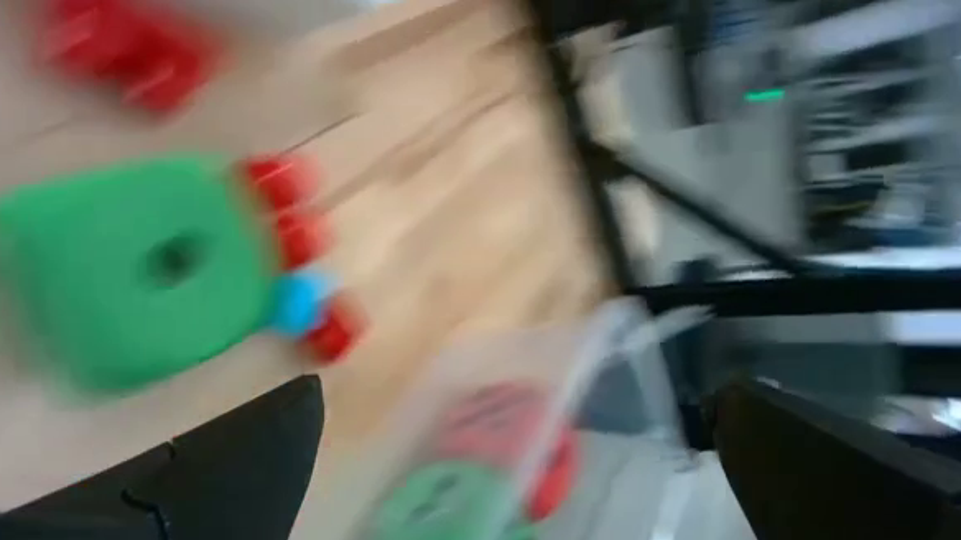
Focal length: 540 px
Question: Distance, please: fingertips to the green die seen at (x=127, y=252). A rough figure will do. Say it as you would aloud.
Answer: Fifteen centimetres

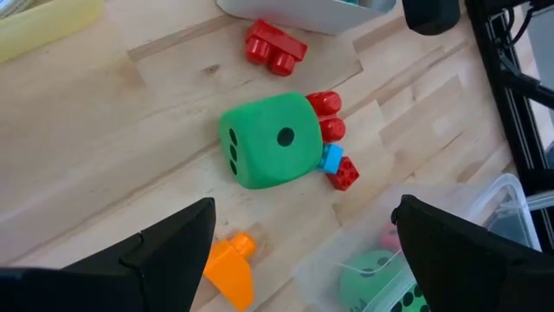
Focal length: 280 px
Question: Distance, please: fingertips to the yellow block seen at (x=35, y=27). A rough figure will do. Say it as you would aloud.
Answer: Twenty-six centimetres

